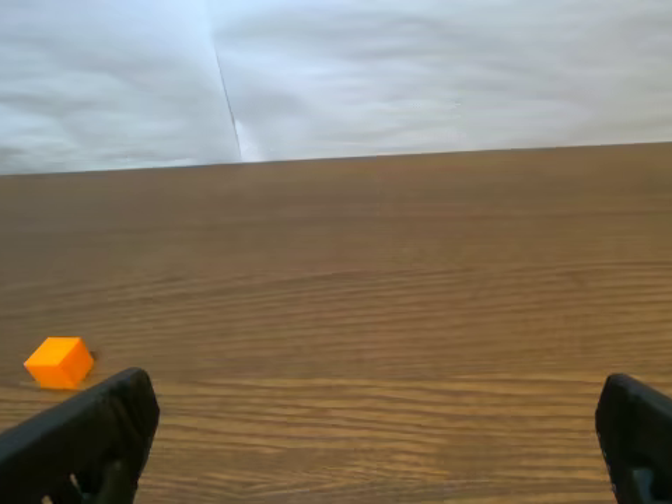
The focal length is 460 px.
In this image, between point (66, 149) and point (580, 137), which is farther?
point (66, 149)

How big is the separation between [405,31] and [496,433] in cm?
46.1

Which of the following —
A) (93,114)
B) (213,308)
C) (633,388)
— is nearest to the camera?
(633,388)

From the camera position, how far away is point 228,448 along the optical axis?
0.937ft

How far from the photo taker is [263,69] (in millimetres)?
589

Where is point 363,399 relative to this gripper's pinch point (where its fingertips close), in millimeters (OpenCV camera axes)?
(10, 67, 204)

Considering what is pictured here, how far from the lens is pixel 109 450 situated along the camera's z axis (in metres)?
0.087

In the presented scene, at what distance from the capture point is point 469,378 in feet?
0.999

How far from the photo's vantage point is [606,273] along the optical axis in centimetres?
37.3

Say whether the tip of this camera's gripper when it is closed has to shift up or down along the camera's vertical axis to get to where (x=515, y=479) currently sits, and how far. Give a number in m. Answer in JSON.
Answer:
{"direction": "down", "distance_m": 0.095}

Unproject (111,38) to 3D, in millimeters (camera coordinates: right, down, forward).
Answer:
(-277, -265, 594)

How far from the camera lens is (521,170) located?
0.547m

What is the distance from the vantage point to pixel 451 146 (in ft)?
2.013

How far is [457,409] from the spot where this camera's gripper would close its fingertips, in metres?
0.212

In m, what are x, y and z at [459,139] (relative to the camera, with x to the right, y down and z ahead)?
(0.168, -0.152, 0.607)

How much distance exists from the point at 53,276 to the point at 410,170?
0.409m

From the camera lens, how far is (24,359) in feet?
1.252

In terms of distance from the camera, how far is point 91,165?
27.73 inches

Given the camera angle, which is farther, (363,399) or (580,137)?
(580,137)

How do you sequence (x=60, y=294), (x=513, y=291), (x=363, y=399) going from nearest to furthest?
(x=363, y=399) < (x=513, y=291) < (x=60, y=294)

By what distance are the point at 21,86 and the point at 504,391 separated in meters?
0.710

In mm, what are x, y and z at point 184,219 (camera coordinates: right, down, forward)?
(-173, -38, 543)

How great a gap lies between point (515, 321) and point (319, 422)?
167mm

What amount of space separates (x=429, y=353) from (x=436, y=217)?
0.193 metres

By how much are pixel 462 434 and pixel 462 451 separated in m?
0.011

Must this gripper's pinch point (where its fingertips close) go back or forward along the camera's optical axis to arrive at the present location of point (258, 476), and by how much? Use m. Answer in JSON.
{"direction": "forward", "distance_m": 0.169}

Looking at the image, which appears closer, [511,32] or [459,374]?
[459,374]
